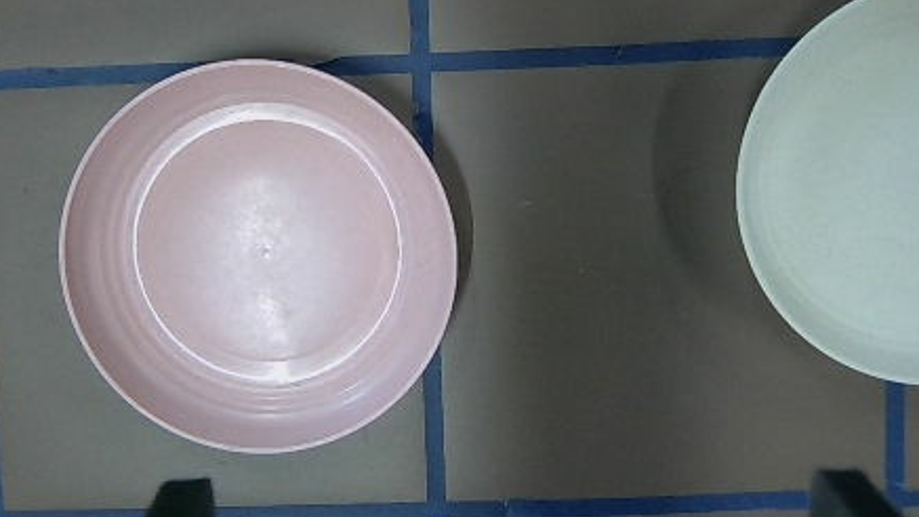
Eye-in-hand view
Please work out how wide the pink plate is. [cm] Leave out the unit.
20

